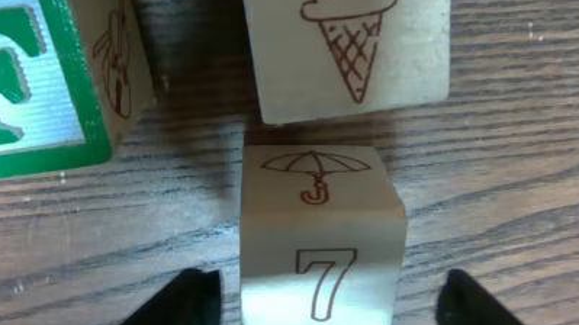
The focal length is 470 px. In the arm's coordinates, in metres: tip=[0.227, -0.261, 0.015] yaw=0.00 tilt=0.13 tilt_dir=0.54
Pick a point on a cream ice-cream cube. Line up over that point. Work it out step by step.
Cream ice-cream cube: at (344, 13)
Where the gripper would land: (309, 297)
Gap right in the picture: about 0.004 m
Gap up in the picture: about 0.057 m
Picture right, in the arm's axes = (cos(yaw), sin(yaw)) = (cos(0.00), sin(0.00)) = (1.000, 0.000)
Picture up, in the arm's axes = (-sin(yaw), cos(yaw)) = (0.000, 1.000)
Move = gap right * picture right + gap up * picture up = 0.004 * (1.000, 0.000) + 0.057 * (0.000, 1.000) = (0.004, 0.057) m
Goal = tip + move = (0.227, -0.261) + (0.004, 0.057) = (0.231, -0.204) m
Length of the move = sqrt(0.004^2 + 0.057^2) = 0.057 m
Lined up already (within 0.02 m)? 0.057 >= 0.02, so no
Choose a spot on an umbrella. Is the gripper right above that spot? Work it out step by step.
Umbrella: at (319, 238)
Where the gripper would land: (309, 297)
Gap right in the picture: about 0.001 m
Gap up in the picture: about 0.017 m
Picture right, in the arm's axes = (cos(yaw), sin(yaw)) = (cos(0.00), sin(0.00)) = (1.000, 0.000)
Picture up, in the arm's axes = (-sin(yaw), cos(yaw)) = (0.000, 1.000)
Move = gap right * picture right + gap up * picture up = 0.001 * (1.000, 0.000) + 0.017 * (0.000, 1.000) = (0.001, 0.017) m
Goal = tip + move = (0.227, -0.261) + (0.001, 0.017) = (0.228, -0.244) m
Length of the move = sqrt(0.001^2 + 0.017^2) = 0.017 m
Lined up (within 0.02 m)? 0.017 < 0.02, so yes
